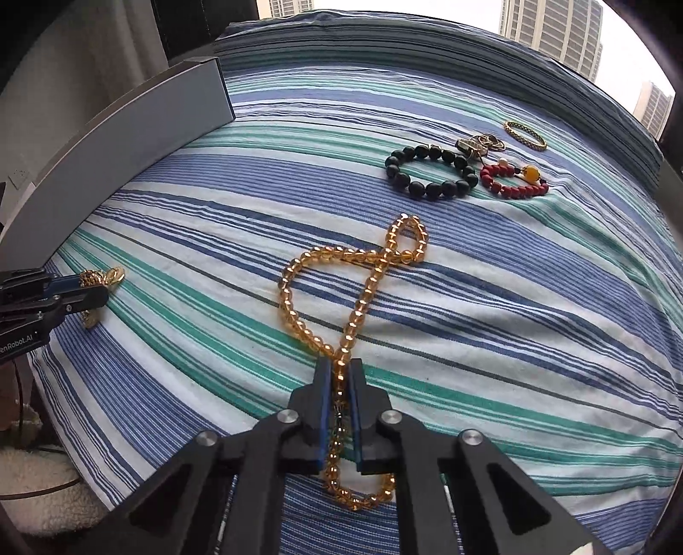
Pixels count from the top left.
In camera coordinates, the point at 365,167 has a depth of 7.7 in.
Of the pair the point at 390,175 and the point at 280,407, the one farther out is the point at 390,175.
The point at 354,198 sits 7.0 in from the camera.
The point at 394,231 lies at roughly 6.2 in from the camera.
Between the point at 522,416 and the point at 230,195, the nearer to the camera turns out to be the point at 522,416.
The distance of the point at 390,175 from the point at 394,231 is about 2.4 in.
